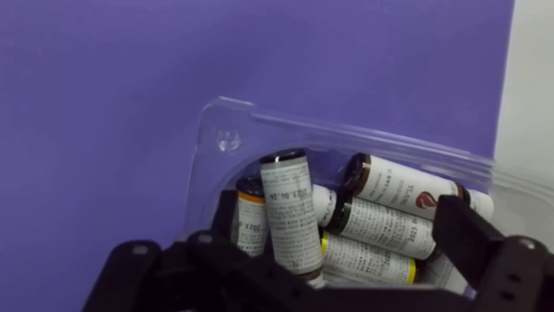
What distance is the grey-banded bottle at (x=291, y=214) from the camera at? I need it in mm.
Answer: Estimated at 169 mm.
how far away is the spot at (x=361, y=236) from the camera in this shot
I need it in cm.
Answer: It's roughly 19.2 cm from the lens.
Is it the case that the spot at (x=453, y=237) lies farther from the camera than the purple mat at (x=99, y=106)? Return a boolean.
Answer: false
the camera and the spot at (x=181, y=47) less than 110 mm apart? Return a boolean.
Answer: false
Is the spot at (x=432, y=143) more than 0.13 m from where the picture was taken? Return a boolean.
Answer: true
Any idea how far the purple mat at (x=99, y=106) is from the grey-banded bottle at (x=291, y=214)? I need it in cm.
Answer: Approximately 12.1 cm.
